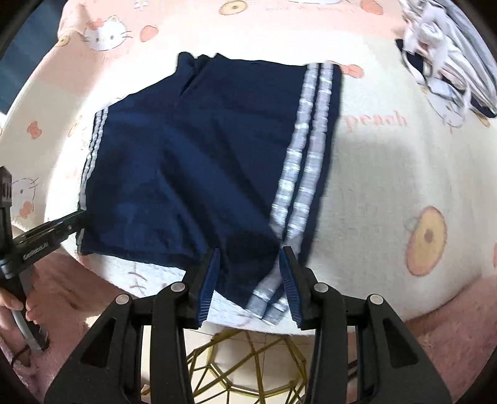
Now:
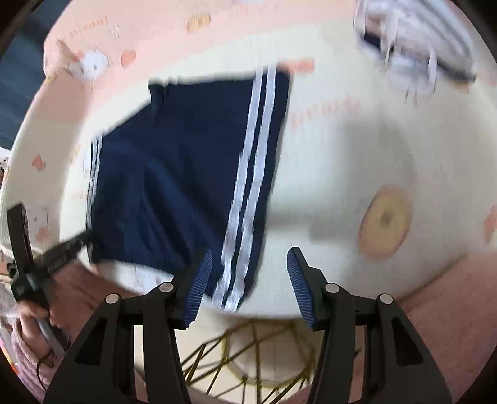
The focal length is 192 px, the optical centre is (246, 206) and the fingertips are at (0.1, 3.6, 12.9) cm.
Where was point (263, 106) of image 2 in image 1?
[319, 94]
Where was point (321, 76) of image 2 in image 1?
[369, 86]
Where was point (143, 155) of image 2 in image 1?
[163, 129]
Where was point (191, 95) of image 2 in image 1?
[231, 70]
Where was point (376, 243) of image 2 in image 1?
[419, 260]
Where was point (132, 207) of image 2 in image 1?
[143, 188]
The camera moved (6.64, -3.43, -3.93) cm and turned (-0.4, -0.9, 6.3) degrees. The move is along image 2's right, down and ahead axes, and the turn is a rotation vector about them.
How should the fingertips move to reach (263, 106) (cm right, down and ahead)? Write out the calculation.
Match in image 1: (319, 94)
Lens distortion: too large to triangulate
Depth by eye ≈ 20.7 cm
Right of the camera ≈ 2.1 cm
Down from the camera ≈ -12.0 cm
Offset = (right, down, depth) - fingertips = (2.1, -12.0, 20.7) - (0.1, 3.6, 12.9) = (2.0, -15.6, 7.8) cm
Between the fingers? no
